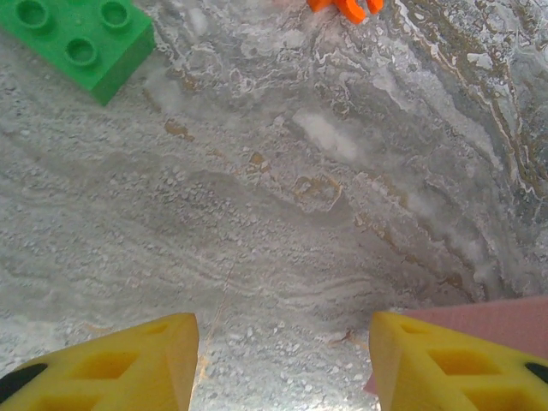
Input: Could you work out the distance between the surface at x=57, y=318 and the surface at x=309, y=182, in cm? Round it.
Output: Roughly 11 cm.
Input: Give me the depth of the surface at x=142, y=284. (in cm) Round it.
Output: 13 cm.
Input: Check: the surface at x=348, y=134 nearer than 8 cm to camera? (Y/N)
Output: N
